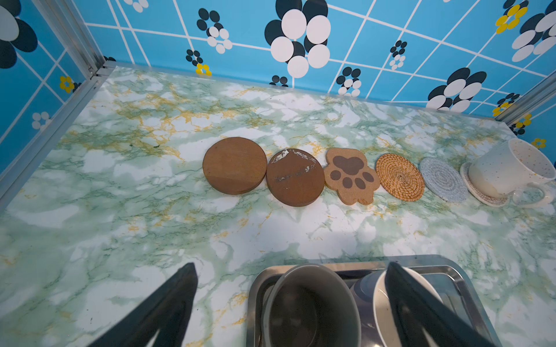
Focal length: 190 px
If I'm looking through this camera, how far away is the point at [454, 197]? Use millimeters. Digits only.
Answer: 406
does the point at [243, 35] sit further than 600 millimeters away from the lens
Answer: No.
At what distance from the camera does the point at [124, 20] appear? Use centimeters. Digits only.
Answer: 40.8
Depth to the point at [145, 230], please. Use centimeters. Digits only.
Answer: 27.3
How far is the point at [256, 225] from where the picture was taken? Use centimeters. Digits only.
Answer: 30.5
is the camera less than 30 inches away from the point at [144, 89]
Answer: Yes.
